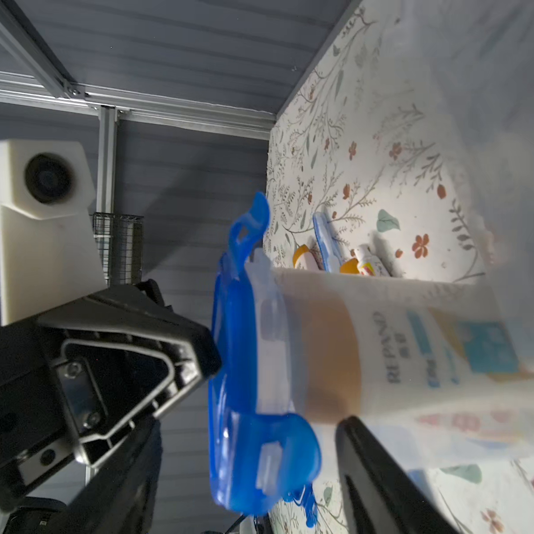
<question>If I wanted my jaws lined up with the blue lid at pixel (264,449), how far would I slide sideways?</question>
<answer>Right: 0.3 centimetres.</answer>
